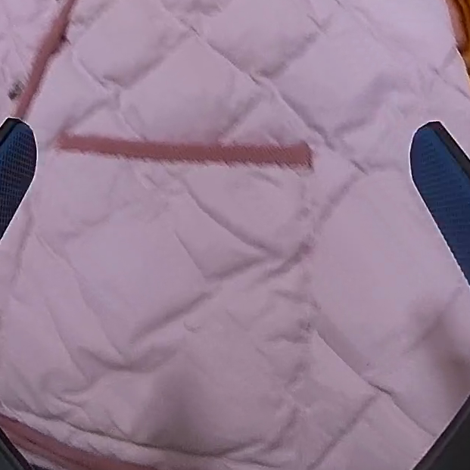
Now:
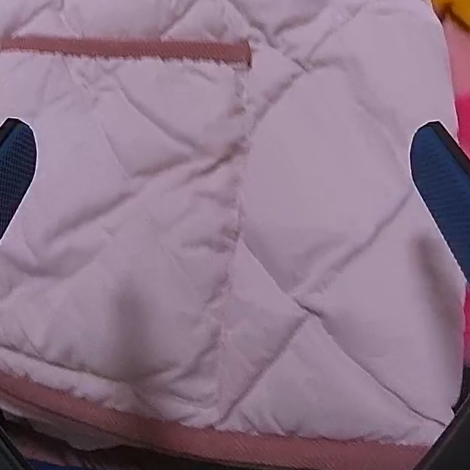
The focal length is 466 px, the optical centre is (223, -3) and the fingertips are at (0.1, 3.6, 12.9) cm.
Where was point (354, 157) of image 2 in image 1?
[414, 254]
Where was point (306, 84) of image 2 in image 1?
[365, 185]
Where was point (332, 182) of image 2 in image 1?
[396, 278]
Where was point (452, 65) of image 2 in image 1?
out of view
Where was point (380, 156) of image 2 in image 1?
[437, 252]
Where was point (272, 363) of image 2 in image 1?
[347, 432]
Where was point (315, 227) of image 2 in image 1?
[384, 318]
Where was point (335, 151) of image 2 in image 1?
[397, 249]
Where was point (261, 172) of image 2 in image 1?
[330, 269]
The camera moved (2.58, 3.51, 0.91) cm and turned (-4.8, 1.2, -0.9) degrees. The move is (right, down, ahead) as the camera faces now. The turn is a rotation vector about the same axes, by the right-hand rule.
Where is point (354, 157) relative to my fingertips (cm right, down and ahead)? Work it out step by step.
Match in image 1: (414, 254)
Lens distortion: too large to triangulate
Depth by eye ≈ 16.2 cm
Right of the camera ≈ 4.9 cm
Down from the camera ≈ 6.0 cm
From the fingertips = (right, down, depth) - fingertips = (4.9, 6.0, 16.2) - (0.1, 3.6, 12.9) = (4.8, 2.4, 3.3) cm
Would closing now pinch that exact spot? no
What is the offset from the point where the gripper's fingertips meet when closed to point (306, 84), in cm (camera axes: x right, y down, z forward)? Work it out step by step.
Match in image 1: (365, 185)
Lens distortion: too large to triangulate
Depth by eye ≈ 19.9 cm
Right of the camera = (x - centre x) * depth / focal length = (306 - 223) * 19.9 / 466 = 3.5 cm
Down from the camera = (y - centre y) * depth / focal length = (84 - (-3)) * 19.9 / 466 = 3.7 cm
From the fingertips = (right, down, depth) - fingertips = (3.5, 3.7, 19.9) - (0.1, 3.6, 12.9) = (3.4, 0.1, 7.0) cm
Would closing now pinch that exact spot? no
